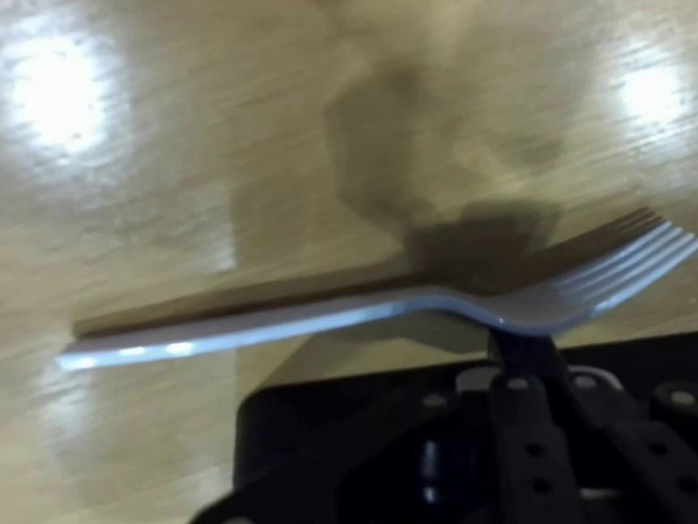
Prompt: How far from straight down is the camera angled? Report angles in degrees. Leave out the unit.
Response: 39

